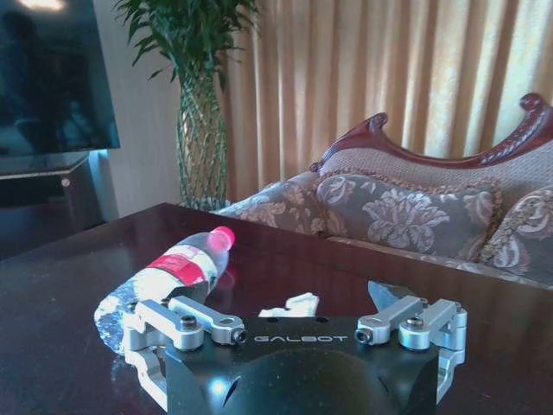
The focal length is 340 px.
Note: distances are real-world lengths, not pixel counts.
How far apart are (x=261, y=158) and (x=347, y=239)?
1337 millimetres

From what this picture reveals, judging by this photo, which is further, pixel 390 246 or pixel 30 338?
pixel 390 246

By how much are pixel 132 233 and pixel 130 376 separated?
0.327 metres

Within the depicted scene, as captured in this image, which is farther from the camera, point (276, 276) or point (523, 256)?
point (523, 256)

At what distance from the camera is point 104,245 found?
0.537m

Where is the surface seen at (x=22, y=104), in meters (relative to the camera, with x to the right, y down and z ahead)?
(-1.419, -0.596, 1.901)

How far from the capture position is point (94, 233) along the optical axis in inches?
22.74

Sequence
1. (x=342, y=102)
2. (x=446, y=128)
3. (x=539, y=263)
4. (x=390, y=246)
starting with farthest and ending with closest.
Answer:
(x=342, y=102) > (x=446, y=128) > (x=390, y=246) > (x=539, y=263)

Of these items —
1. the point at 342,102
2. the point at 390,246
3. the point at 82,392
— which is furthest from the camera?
the point at 342,102

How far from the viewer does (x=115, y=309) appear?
0.916 ft

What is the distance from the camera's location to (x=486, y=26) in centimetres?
165.8

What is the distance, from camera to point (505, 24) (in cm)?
162.6

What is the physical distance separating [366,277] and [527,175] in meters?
1.214

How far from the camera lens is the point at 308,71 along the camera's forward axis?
7.339 feet

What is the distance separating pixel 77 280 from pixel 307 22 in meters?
2.181

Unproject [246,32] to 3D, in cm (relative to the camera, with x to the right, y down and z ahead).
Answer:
(-18.5, -124.0, 235.9)

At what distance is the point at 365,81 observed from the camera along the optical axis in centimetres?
206.6

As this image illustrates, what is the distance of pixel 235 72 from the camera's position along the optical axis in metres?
2.512

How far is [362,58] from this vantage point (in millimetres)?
2031

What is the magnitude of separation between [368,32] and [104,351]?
7.037 feet

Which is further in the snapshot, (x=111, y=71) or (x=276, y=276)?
(x=111, y=71)

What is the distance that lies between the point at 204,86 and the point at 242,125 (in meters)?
0.739

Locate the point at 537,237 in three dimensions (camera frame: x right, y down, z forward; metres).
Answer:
(0.849, 0.090, 1.075)
